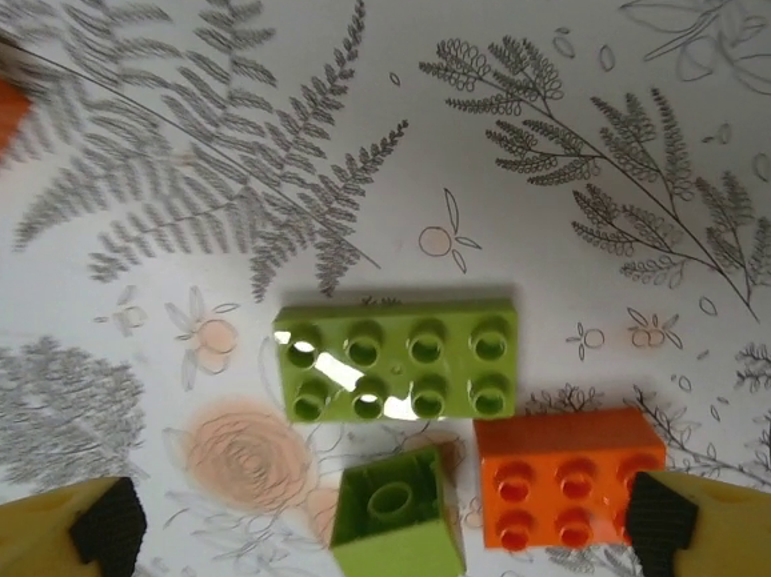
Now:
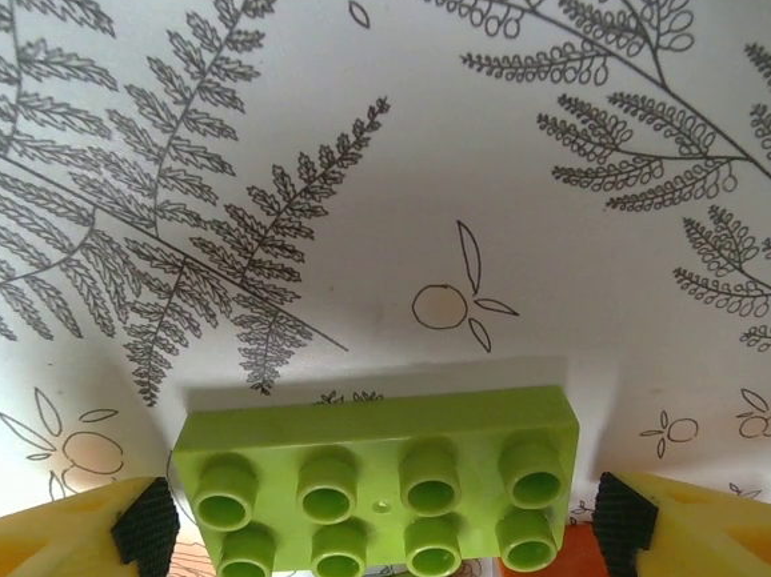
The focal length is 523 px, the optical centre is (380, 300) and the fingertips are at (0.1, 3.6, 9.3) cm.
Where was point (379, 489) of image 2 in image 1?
[395, 356]
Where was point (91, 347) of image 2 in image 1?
[231, 259]
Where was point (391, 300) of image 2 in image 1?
[406, 236]
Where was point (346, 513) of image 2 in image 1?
[374, 362]
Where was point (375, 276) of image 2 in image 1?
[398, 220]
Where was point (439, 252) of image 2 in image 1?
[434, 207]
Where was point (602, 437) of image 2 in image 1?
[541, 341]
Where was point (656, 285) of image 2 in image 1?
[562, 232]
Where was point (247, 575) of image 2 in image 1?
[310, 410]
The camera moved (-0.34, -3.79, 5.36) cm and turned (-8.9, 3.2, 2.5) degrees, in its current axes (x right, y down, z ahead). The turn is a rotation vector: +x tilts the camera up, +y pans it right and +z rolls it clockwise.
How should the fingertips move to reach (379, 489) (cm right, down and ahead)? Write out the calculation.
In image 1: (395, 356)
Lens distortion: small
Corrected for the turn = (395, 356) rotated by (8.9, -3.2, -2.5) degrees = (366, 274)
Disparity in y = 274 - 489 = -215 px
Pixels from centre = 274 - 300 = -26 px
Depth = (focal length × move down - pixels from centre × move ahead) / disparity = (523 × (-3.79) - (-26) × 5.36) / (-215) = (-1982.17 - (-139.36)) / (-215) = -1842.81 / (-215) = 8.6 cm
Right of the camera = (x - centre x) × depth / focal length = (379 - 380) × 8.6 / 523 = 0.0 cm
Down from the camera = (y - centre y) × depth / focal length = (489 - 300) × 8.6 / 523 = 3.1 cm
From the fingertips = (right, down, depth) - fingertips = (0.0, 3.1, 8.6) - (0.1, 3.6, 9.3) = (-0.1, -0.5, -0.7) cm
Between the fingers? yes
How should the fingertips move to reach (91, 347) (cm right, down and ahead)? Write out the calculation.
In image 1: (231, 259)
Lens distortion: small
Corrected for the turn = (231, 259) rotated by (8.9, -3.2, -2.5) degrees = (191, 182)
Disparity in y = 182 - 347 = -165 px
Pixels from centre = 182 - 300 = -118 px
Depth = (focal length × move down - pixels from centre × move ahead) / disparity = (523 × (-3.79) - (-118) × 5.36) / (-165) = (-1982.17 - (-632.48)) / (-165) = -1349.69 / (-165) = 8.2 cm
Right of the camera = (x - centre x) × depth / focal length = (91 - 380) × 8.2 / 523 = -4.5 cm
Down from the camera = (y - centre y) × depth / focal length = (347 - 300) × 8.2 / 523 = 0.7 cm
From the fingertips = (right, down, depth) - fingertips = (-4.5, 0.7, 8.2) - (0.1, 3.6, 9.3) = (-4.6, -2.9, -1.1) cm
Between the fingers? no
